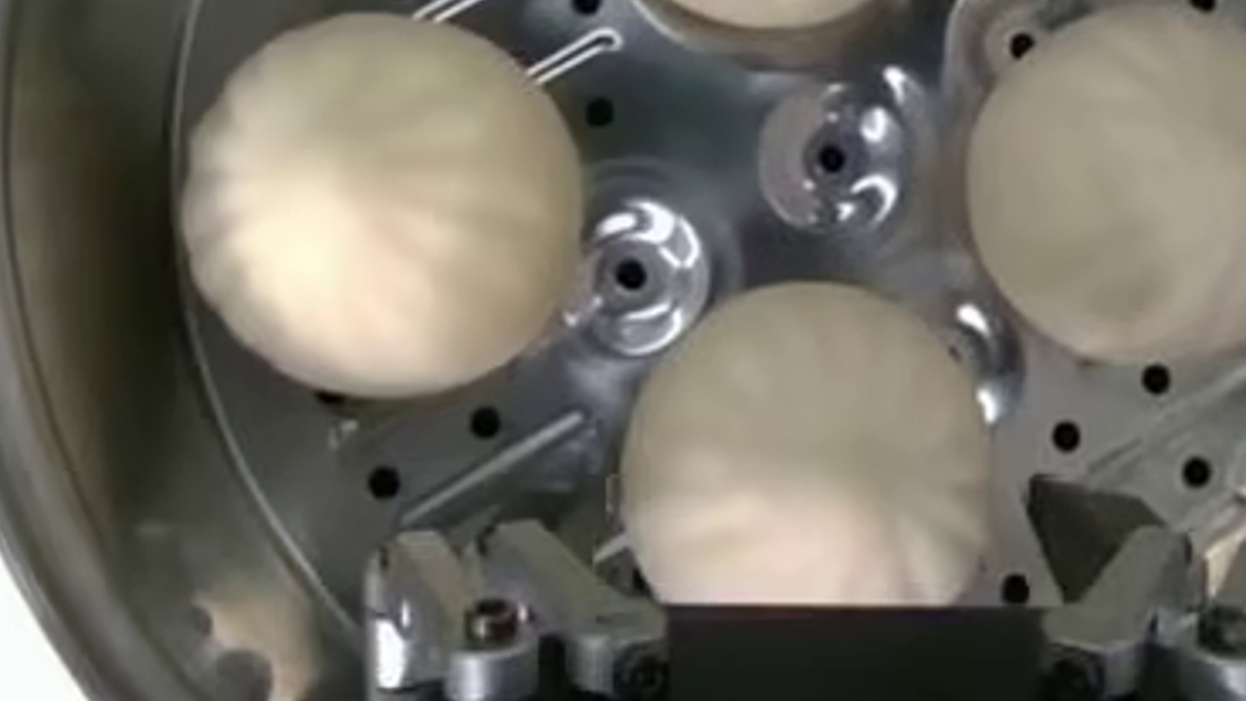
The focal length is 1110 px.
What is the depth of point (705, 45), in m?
0.246
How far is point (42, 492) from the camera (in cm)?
16.6
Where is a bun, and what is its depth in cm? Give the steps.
Location: (807, 445)
Endpoints: (624, 443), (990, 443)
Size in pixels = 990 - 624 = 366 px
Physical size ~ 7.7 cm
Depth = focal length * physical size / size in pixels = 1110 * 7.7 / 366 = 23.4 cm
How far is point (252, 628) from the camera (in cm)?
22.2
